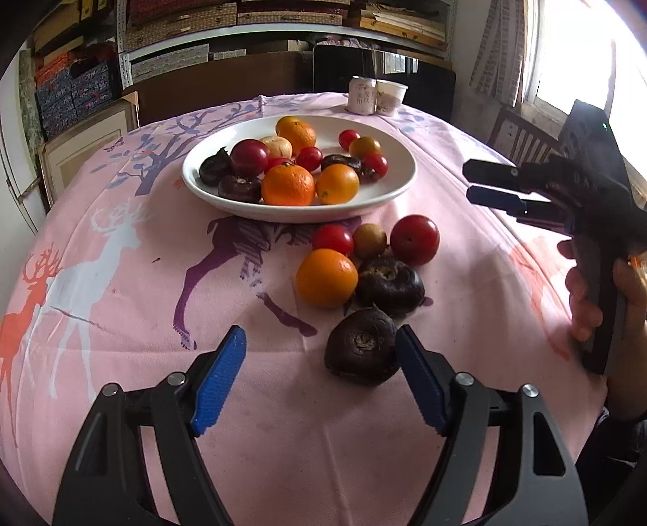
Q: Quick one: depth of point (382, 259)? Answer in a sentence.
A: It's roughly 16.4 cm from the lens.
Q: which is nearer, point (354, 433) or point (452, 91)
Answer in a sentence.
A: Pretty sure it's point (354, 433).
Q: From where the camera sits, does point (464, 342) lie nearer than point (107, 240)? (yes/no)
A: Yes
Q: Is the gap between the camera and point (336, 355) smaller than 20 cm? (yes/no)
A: Yes
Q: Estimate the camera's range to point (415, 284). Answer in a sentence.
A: I'd estimate 15.0 cm.
